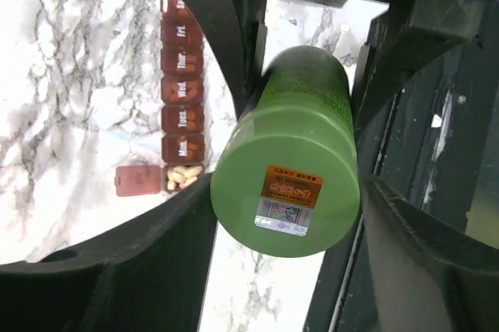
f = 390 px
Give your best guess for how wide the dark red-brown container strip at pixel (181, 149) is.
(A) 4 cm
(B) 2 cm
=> A
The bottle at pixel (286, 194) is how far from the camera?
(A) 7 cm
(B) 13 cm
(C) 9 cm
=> B
